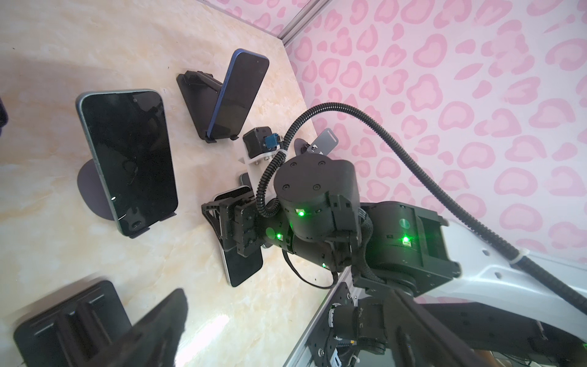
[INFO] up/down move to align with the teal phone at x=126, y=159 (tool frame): 15 millimetres up
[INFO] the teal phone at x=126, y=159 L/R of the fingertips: left
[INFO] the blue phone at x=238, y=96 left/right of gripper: left
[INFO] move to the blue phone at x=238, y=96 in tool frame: 71 millimetres left; 58 millimetres up; 291 millimetres forward
